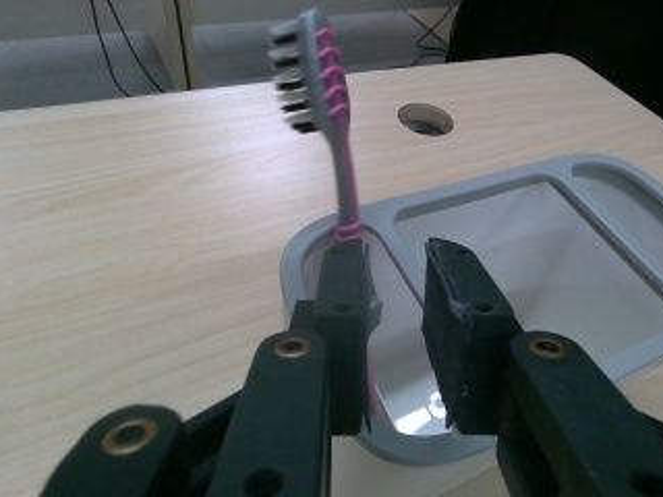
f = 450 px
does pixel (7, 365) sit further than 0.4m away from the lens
no
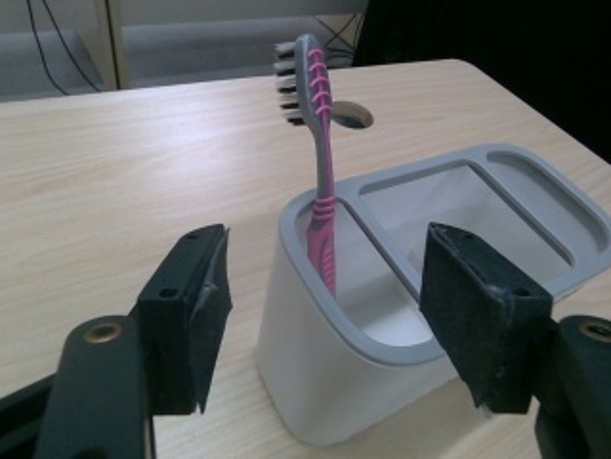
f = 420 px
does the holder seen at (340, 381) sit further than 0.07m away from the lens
yes
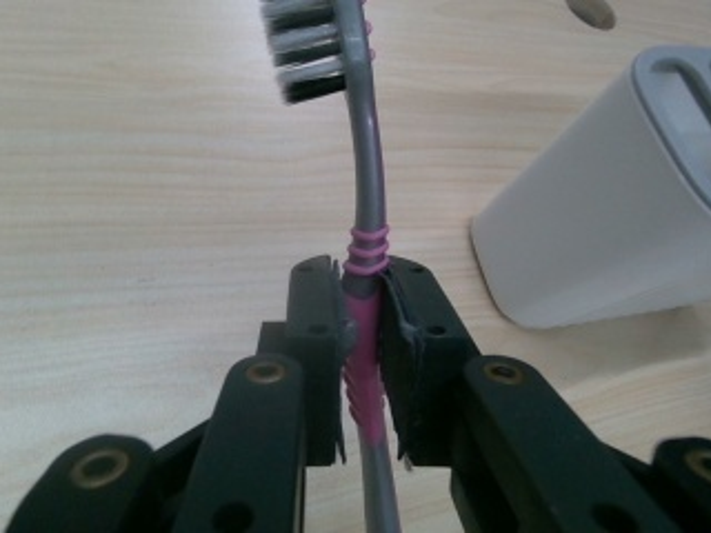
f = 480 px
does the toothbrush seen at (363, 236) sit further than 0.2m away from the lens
no
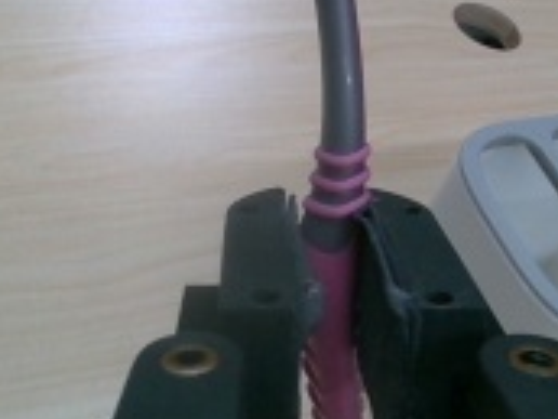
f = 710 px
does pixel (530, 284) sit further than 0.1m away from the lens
yes
